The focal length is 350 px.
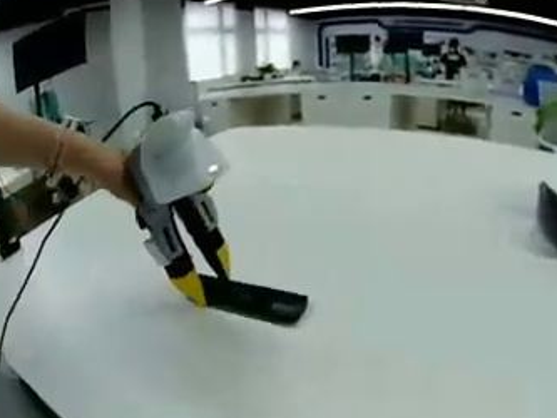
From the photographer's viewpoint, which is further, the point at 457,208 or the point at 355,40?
the point at 355,40

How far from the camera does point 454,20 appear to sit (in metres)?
3.467

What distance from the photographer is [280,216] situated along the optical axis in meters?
0.577

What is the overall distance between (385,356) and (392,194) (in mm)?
374

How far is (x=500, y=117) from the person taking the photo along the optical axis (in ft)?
6.231

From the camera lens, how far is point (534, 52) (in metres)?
3.086

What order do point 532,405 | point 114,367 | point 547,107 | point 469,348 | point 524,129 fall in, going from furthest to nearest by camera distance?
point 524,129 > point 547,107 > point 114,367 > point 469,348 > point 532,405

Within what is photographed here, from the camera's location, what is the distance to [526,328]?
280mm

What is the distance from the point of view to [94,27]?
2991 millimetres

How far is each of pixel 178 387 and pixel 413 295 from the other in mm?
265

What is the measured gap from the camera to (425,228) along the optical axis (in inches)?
19.29

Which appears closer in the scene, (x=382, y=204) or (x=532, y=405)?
(x=532, y=405)

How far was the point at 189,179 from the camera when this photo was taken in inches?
11.62

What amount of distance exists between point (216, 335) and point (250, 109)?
2738 millimetres

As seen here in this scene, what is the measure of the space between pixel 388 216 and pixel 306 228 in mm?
130

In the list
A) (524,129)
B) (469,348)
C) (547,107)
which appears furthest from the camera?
(524,129)

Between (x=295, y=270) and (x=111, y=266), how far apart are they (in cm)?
29.5

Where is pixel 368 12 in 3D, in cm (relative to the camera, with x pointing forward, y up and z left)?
(396.6, 258.6, -100.2)

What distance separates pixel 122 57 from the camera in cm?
260.5

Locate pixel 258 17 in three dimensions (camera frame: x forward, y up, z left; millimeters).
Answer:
(4144, 2503, 377)

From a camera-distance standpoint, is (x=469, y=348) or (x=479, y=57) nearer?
(x=469, y=348)

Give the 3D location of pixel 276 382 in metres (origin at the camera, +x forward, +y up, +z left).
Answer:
(0.281, -0.149, 0.006)

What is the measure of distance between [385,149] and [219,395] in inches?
29.75
